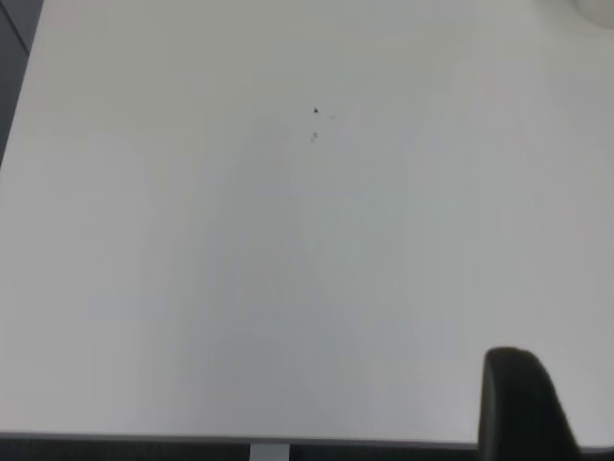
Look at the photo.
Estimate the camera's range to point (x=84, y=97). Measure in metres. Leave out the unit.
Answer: 0.585
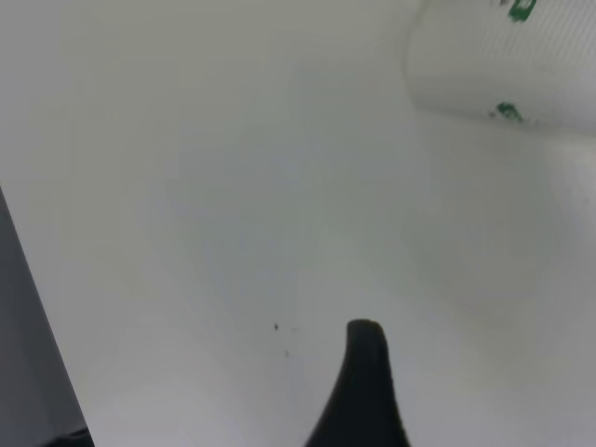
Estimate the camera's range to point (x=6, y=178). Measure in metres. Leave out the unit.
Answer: 0.523
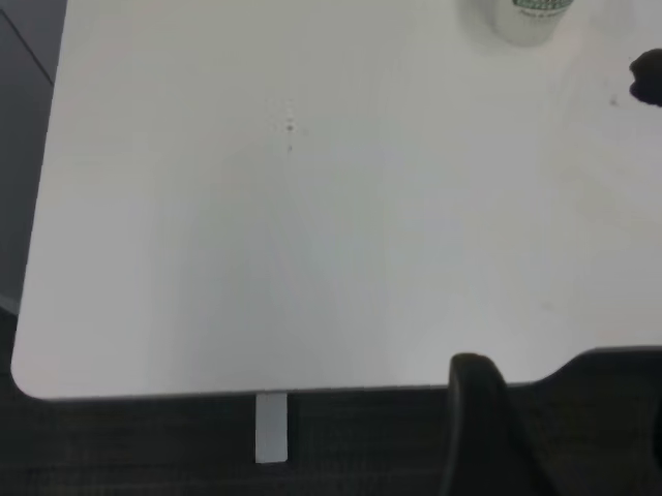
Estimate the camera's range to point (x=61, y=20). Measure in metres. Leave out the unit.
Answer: 1.115
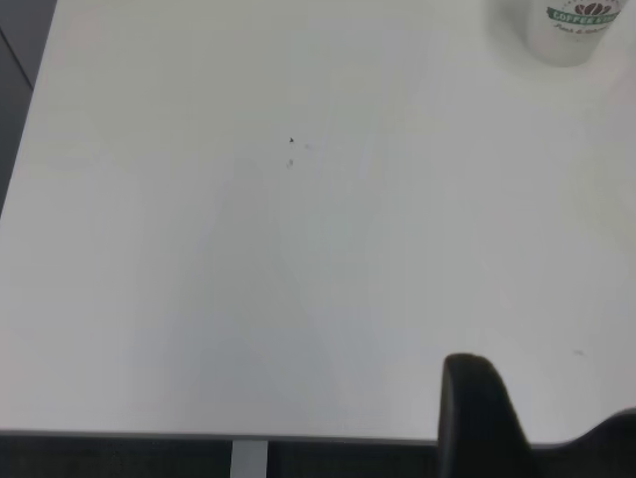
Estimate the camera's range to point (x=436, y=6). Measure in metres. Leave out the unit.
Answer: 0.632
